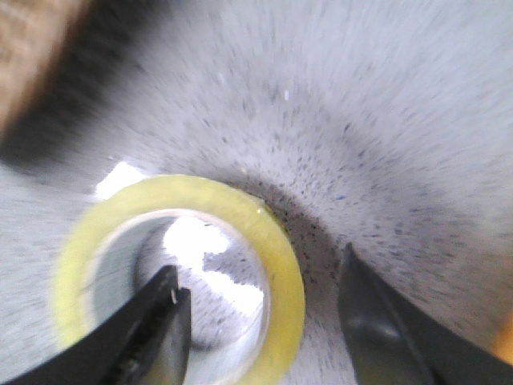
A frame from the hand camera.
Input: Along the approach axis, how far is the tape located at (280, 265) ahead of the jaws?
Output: Approx. 4.8cm.
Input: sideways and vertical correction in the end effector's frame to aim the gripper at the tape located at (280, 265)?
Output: Right: 0.8cm / down: 2.1cm.
